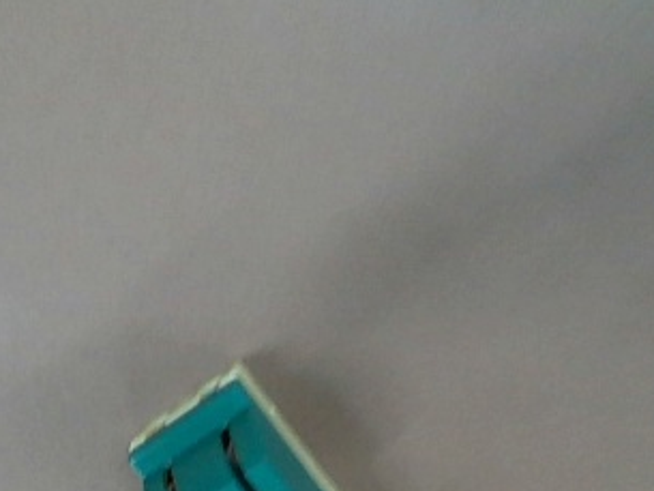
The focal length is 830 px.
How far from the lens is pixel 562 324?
27.9 cm

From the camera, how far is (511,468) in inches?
11.20

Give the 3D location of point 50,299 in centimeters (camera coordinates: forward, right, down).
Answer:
(26.8, -9.1, 1.8)

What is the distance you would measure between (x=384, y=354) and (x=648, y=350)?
88 mm

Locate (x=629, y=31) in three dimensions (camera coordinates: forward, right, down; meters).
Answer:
(0.269, 0.094, -0.066)

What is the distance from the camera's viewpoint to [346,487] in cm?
28.2

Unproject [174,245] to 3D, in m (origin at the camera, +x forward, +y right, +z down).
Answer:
(0.269, -0.050, 0.000)

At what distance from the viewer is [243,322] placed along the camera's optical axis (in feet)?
0.90

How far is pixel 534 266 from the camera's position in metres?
0.28

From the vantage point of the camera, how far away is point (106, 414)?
0.27 meters

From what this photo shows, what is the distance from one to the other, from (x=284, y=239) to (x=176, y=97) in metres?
0.06

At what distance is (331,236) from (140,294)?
0.07 metres

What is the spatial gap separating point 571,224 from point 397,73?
0.07 meters

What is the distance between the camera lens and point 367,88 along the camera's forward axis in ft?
0.87

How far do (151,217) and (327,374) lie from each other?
78 millimetres

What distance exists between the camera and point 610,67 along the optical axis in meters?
0.27

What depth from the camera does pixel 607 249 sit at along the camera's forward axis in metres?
0.28

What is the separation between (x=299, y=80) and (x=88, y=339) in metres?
0.11
